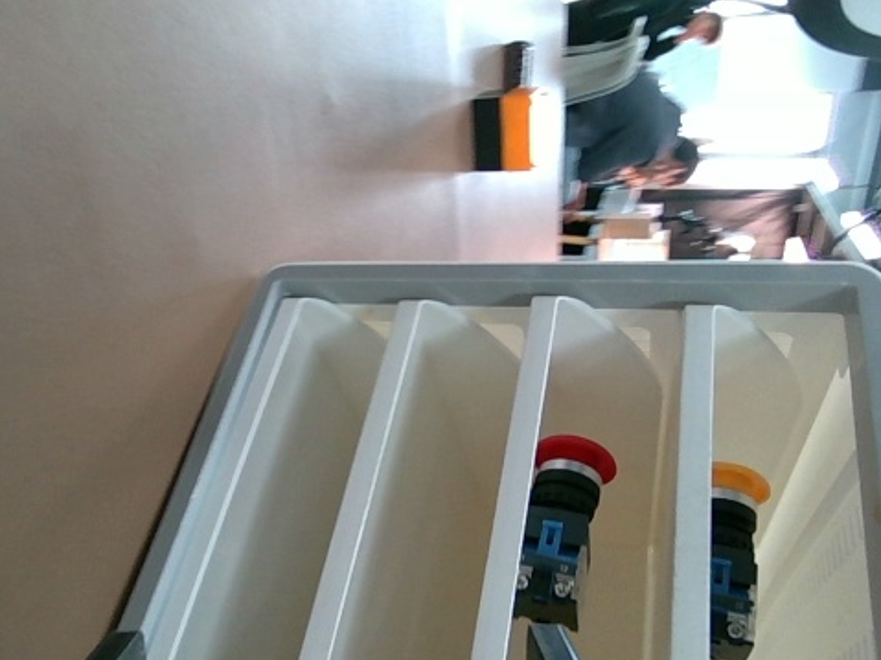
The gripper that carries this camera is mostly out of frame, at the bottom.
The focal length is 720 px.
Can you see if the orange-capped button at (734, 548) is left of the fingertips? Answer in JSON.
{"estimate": false}
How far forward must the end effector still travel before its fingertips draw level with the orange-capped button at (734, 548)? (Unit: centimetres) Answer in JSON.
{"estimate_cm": 12.6}
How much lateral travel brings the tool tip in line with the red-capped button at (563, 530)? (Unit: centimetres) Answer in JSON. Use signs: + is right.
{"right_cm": 8.3}
